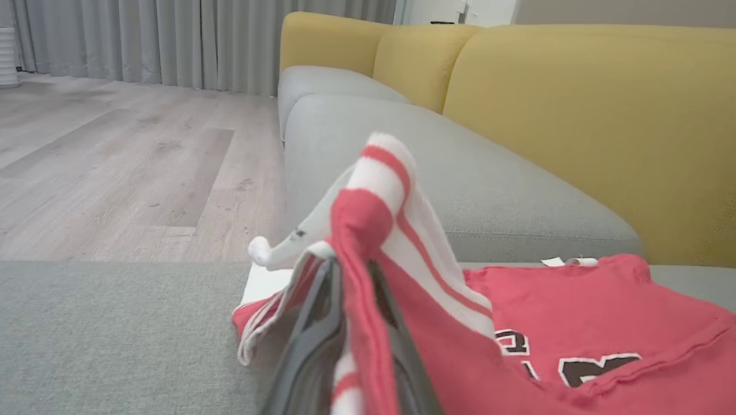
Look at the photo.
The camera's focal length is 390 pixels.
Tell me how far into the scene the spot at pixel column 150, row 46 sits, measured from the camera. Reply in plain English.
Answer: Looking through the camera, the spot at pixel column 150, row 46 is about 120.3 inches away.
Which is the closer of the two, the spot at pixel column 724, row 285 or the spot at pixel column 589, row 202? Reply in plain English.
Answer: Comparing the spot at pixel column 724, row 285 and the spot at pixel column 589, row 202, the smaller distance from the camera belongs to the spot at pixel column 724, row 285.
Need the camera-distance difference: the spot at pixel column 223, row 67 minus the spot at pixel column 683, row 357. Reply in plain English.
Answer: From the viewpoint, the spot at pixel column 223, row 67 is farther than the spot at pixel column 683, row 357 by approximately 117.7 inches.
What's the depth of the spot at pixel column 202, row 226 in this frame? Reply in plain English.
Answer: The camera sees the spot at pixel column 202, row 226 at a depth of 43.7 inches.
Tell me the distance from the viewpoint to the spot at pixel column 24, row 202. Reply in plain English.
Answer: The estimated depth of the spot at pixel column 24, row 202 from the camera is 42.1 inches.
